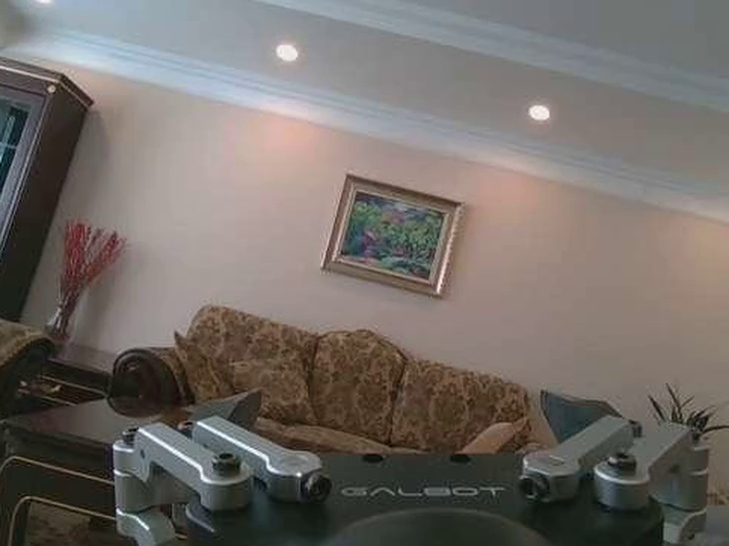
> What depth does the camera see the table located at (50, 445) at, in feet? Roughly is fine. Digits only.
5
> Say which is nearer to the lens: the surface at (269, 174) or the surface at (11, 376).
surface at (11, 376)
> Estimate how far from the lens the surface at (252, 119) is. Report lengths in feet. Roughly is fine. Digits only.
13
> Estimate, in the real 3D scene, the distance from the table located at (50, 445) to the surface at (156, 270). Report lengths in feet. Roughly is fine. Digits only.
7
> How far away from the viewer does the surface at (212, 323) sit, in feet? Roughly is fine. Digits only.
11
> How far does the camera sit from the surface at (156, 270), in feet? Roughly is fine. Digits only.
12
